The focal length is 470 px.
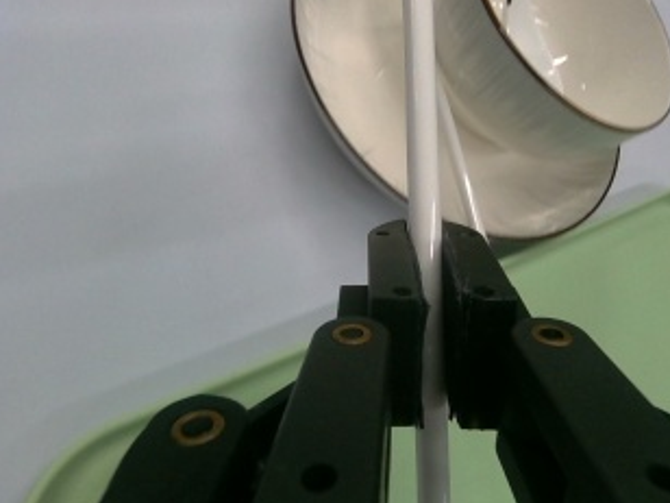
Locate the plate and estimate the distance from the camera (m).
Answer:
[349, 114], 0.212 m

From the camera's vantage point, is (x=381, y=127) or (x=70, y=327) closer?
(x=70, y=327)

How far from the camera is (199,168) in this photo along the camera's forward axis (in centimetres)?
19.1

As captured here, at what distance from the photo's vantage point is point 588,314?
234 millimetres

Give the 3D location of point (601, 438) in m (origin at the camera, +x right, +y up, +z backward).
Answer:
(0.030, -0.021, -0.051)

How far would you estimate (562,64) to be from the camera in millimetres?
226

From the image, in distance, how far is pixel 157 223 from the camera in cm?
18.0

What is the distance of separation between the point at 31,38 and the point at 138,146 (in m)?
0.06

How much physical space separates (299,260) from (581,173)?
0.15 m

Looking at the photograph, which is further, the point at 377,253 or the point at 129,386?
the point at 129,386

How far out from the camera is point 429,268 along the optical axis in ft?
0.30

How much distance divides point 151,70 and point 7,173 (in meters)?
0.07

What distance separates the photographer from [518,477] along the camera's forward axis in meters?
0.07

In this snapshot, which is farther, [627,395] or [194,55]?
[194,55]

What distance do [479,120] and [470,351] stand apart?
14.6 cm

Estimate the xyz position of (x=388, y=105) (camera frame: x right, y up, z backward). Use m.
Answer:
(0.026, 0.070, -0.225)

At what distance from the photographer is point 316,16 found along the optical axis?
0.21 meters

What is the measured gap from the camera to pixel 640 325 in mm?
245
